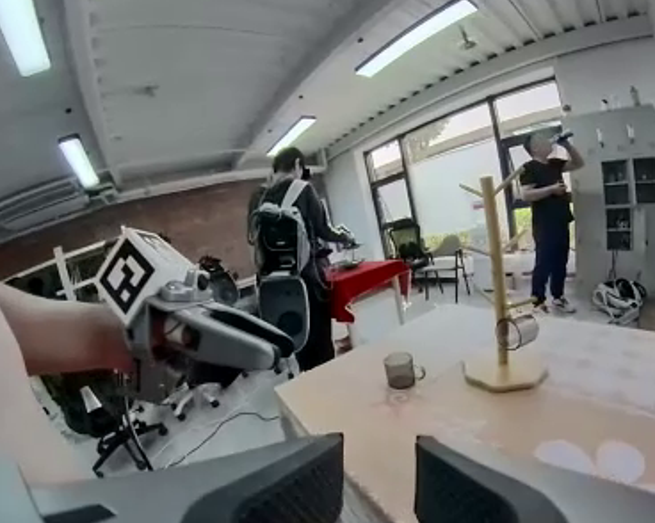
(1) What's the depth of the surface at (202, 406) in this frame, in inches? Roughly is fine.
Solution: 82 inches
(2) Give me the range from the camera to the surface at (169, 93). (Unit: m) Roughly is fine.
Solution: 2.50 metres
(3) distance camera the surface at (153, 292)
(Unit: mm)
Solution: 228 millimetres
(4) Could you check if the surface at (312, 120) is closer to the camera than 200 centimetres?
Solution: no
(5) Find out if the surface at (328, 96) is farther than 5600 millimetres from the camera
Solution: no
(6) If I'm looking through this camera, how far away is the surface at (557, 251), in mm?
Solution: 1812 millimetres
